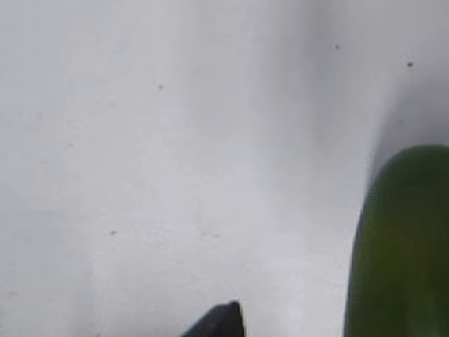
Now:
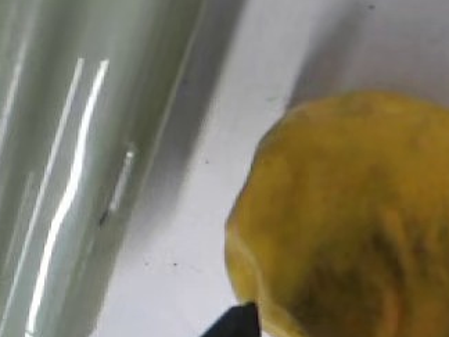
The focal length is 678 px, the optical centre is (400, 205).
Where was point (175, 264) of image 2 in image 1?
out of view
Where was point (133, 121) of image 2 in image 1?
out of view
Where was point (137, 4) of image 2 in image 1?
out of view
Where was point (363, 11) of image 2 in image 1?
[92, 336]
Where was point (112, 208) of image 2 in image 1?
out of view
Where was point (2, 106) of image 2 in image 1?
out of view
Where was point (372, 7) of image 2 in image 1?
[98, 331]
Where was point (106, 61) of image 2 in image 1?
out of view
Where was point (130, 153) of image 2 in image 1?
out of view
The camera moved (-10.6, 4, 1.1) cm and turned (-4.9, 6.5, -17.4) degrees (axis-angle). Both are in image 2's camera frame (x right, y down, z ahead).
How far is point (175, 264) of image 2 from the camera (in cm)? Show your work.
Same point in image 1: out of view, so can't triangulate
Depth by eye ≈ 19.9 cm
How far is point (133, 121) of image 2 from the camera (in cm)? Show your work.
Same point in image 1: out of view, so can't triangulate
Depth by eye ≈ 13.4 cm
